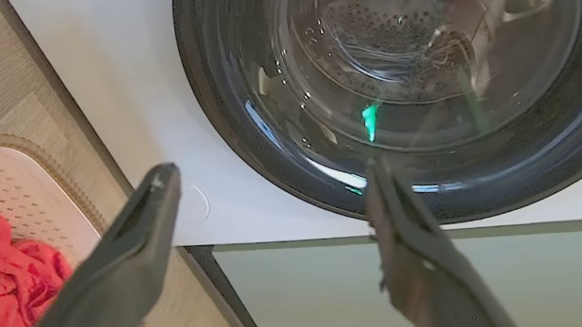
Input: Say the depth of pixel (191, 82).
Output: 20.1 in.
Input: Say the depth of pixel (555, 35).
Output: 17.0 in.
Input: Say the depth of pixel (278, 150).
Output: 21.5 in.
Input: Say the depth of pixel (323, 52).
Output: 20.0 in.
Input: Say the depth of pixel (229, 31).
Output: 18.4 in.
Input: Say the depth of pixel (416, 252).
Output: 3.2 in.
